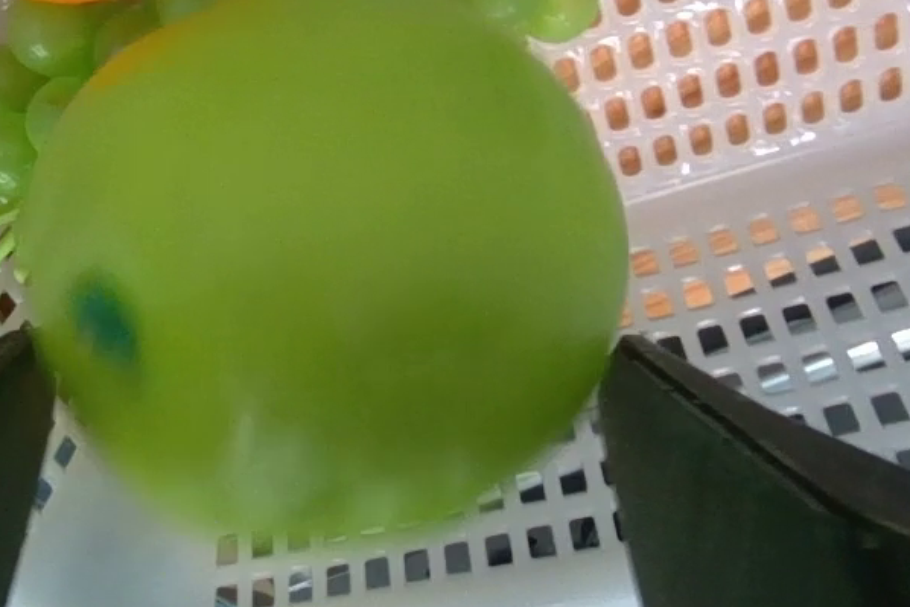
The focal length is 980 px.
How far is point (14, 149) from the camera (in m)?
0.217
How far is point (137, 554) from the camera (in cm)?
27.2
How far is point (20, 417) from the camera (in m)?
0.136
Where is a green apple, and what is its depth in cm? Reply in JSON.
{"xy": [326, 225], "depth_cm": 12.0}
